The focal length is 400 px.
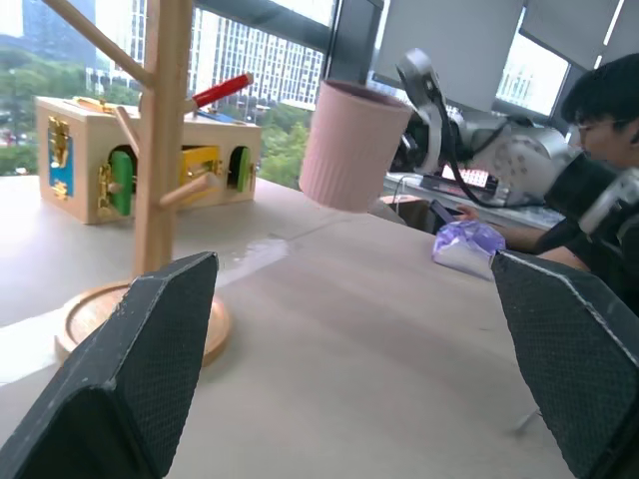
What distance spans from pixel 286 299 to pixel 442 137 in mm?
224

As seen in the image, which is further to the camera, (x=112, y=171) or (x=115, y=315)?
(x=112, y=171)

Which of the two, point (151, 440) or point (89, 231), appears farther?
point (89, 231)

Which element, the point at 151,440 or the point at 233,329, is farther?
the point at 233,329

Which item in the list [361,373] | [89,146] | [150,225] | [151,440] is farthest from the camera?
[89,146]

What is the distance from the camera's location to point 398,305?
437 mm

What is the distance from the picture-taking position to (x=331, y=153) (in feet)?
1.17

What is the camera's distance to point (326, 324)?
0.38 meters

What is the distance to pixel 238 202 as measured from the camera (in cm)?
70.5

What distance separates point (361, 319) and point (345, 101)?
8.22 inches

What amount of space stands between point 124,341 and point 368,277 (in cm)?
44.6

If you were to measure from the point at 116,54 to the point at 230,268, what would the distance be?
26.4cm

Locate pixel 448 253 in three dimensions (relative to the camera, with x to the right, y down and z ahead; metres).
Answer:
(0.200, 0.021, 0.611)

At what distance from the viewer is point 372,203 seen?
399 mm

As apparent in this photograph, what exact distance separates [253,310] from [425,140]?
236 millimetres

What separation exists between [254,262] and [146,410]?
0.41 meters

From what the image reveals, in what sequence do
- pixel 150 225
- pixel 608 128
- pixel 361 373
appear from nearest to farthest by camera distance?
pixel 150 225
pixel 361 373
pixel 608 128

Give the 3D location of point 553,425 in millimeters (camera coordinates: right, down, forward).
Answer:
(45, 36, 75)

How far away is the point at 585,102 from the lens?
30.42 inches

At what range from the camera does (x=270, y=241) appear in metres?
0.55

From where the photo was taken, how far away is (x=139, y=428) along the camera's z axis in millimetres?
60

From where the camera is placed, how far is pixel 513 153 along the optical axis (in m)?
0.38

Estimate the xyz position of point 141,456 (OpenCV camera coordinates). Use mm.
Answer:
(-28, 34, 61)
